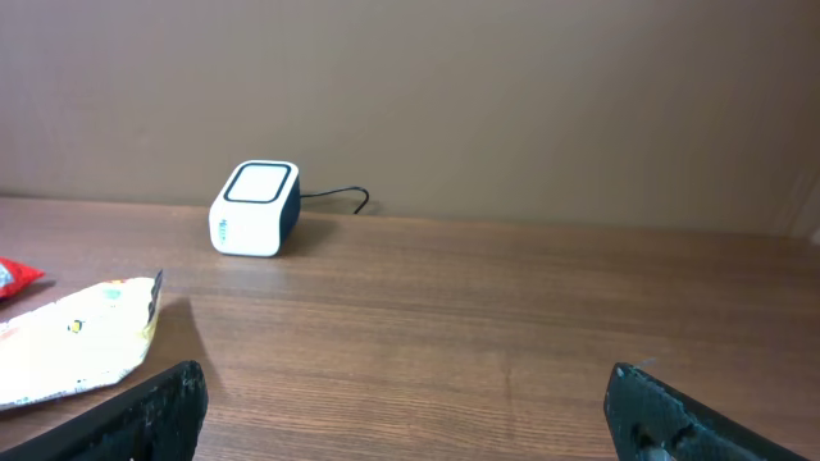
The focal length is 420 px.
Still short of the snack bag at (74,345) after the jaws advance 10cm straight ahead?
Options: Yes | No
Yes
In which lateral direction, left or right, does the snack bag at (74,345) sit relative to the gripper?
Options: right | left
left
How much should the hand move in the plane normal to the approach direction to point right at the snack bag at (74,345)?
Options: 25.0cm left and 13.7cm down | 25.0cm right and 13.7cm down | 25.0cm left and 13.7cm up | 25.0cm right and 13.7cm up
25.0cm left and 13.7cm down
